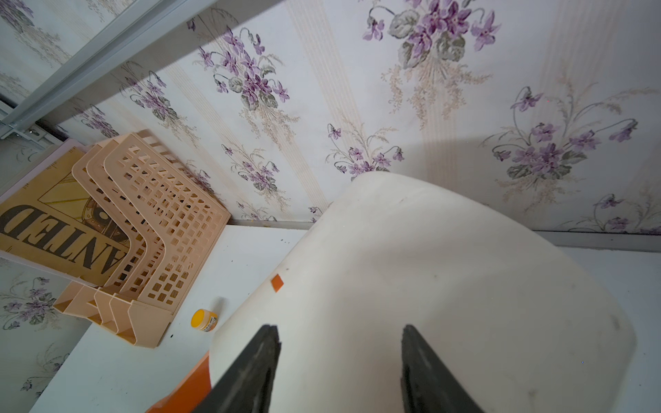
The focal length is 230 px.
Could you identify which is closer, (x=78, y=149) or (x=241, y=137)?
(x=241, y=137)

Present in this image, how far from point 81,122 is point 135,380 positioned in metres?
0.536

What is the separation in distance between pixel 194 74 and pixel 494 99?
385 mm

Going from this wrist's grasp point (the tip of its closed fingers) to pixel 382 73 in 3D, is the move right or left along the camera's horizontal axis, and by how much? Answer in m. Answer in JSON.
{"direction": "right", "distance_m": 0.053}

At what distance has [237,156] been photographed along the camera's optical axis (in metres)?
0.449

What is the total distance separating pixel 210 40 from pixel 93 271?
1.882 ft

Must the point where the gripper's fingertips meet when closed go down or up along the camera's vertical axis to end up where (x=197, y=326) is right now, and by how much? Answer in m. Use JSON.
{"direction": "down", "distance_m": 0.163}

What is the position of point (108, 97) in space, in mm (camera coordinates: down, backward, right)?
(-187, -432, -419)

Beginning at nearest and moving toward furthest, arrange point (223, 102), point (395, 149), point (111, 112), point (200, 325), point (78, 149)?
1. point (395, 149)
2. point (223, 102)
3. point (200, 325)
4. point (111, 112)
5. point (78, 149)

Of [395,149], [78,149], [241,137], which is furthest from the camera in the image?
[78,149]

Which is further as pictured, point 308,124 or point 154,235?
point 154,235

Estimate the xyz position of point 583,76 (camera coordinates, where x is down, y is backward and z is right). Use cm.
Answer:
(-10.6, -20.5, 22.2)

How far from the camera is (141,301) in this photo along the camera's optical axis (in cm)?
46.4

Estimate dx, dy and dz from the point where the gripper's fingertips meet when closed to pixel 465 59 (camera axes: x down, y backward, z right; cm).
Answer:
(-18.0, -12.6, 12.6)

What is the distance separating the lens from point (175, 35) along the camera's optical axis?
0.295 metres

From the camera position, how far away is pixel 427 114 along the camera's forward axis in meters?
0.272

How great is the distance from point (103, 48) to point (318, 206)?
0.367 metres

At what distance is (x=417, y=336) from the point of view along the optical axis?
0.277ft

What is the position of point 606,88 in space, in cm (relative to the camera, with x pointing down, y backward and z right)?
(-9.7, -20.6, 24.3)

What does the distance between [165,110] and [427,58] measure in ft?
1.420

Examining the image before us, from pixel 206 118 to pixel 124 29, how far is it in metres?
0.157

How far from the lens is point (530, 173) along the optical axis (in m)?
0.288

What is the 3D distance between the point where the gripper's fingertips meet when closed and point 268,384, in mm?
29

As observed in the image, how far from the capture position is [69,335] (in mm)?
617

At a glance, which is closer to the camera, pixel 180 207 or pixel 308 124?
pixel 308 124

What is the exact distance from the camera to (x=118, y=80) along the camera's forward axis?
38.8cm

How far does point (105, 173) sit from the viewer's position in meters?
0.474
